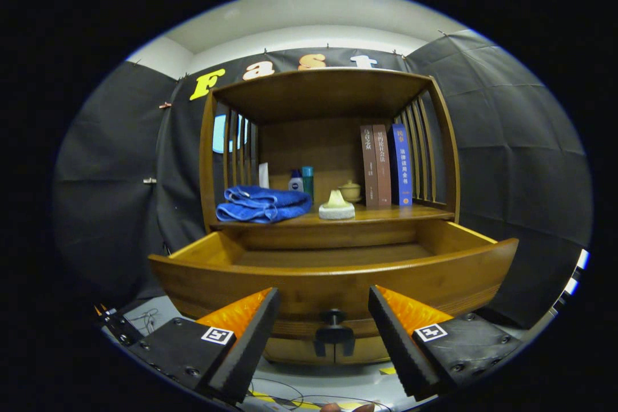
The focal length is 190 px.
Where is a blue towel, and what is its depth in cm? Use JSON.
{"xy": [257, 205], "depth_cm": 37.1}
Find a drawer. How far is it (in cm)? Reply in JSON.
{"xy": [346, 255], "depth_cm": 41.6}
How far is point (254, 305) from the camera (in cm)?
10.8
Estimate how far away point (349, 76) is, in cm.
32.4
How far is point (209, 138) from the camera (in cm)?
32.9
